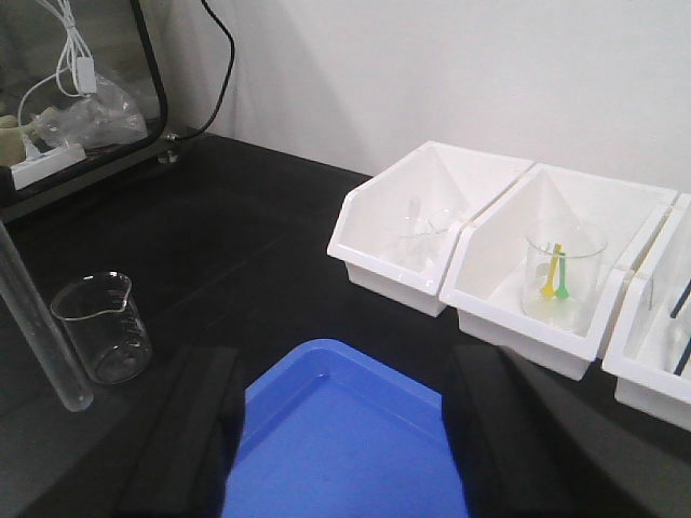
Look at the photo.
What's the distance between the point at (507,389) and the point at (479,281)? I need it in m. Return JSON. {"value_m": 0.508}
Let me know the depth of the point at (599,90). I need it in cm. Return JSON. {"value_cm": 64.3}
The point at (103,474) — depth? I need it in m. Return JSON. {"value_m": 0.078}
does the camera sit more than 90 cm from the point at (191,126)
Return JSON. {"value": true}
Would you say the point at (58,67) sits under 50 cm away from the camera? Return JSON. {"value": false}
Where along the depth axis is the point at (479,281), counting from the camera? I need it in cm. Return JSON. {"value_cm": 59.6}
